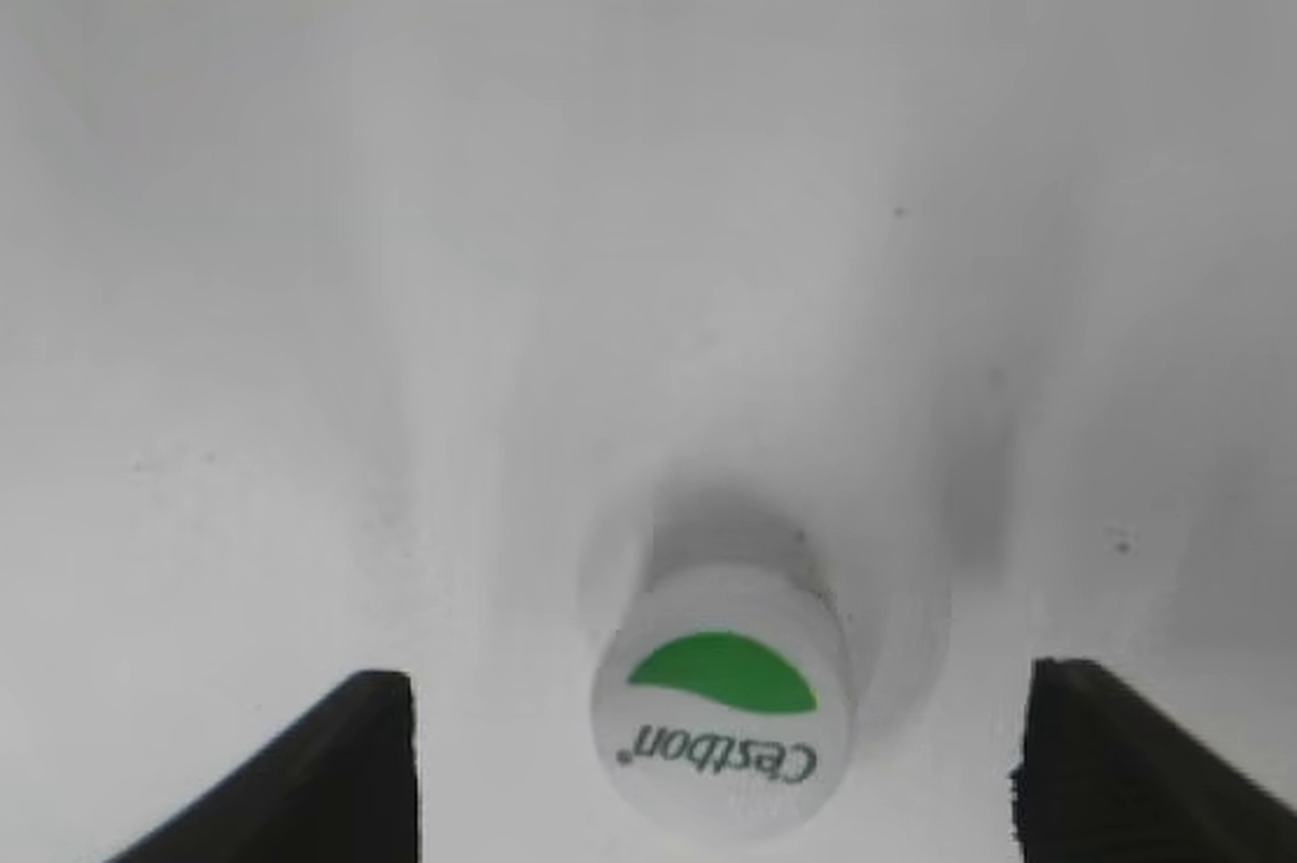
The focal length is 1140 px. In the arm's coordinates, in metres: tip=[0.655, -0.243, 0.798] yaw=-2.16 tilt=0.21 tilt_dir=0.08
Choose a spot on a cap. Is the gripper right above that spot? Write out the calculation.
Cap: at (726, 703)
Going straight down, the gripper lands at: (729, 723)
Error right in the picture: about 0.000 m
Error up in the picture: about 0.002 m
Picture right, in the arm's axes = (cos(yaw), sin(yaw)) = (cos(-2.16), sin(-2.16)) = (-0.556, -0.831)
Picture up, in the arm's axes = (-sin(yaw), cos(yaw)) = (0.831, -0.556)
Move = error right * picture right + error up * picture up = 0.000 * (-0.556, -0.831) + 0.002 * (0.831, -0.556) = (0.002, -0.001) m
New position = tip + move = (0.655, -0.243) + (0.002, -0.001) = (0.657, -0.244) m
Distance to move = sqrt(0.002^2 + (-0.001)^2) = 0.002 m
Lined up (within 0.02 m)? 0.002 < 0.02, so yes
